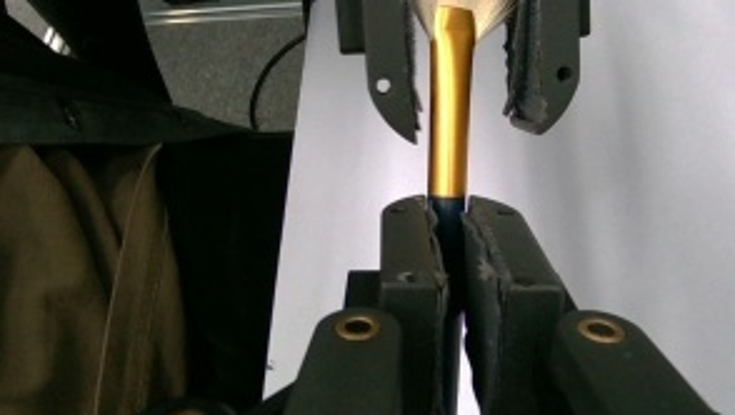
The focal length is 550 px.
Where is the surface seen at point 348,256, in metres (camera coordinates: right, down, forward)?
(-0.008, 0.021, 0.234)

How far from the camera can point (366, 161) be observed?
0.255m

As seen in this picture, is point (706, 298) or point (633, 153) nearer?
point (706, 298)

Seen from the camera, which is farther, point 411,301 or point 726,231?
point 726,231

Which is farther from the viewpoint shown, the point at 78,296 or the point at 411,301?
the point at 78,296

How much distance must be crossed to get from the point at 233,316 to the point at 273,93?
0.873 m

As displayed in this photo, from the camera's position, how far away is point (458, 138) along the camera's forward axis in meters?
0.092

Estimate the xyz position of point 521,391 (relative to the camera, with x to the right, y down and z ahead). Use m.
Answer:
(0.020, 0.024, 0.071)

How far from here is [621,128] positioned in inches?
9.50

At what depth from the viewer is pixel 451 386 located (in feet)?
0.278

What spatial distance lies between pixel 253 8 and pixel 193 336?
43.23 inches

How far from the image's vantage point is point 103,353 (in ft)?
1.002

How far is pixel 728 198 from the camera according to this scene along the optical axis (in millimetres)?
218

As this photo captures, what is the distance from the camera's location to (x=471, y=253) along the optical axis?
0.086 metres

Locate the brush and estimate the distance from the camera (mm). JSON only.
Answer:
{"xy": [451, 106], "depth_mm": 90}

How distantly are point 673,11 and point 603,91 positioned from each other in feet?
0.209

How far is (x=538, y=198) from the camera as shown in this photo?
23.2 cm

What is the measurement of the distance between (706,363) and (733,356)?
1.0 cm
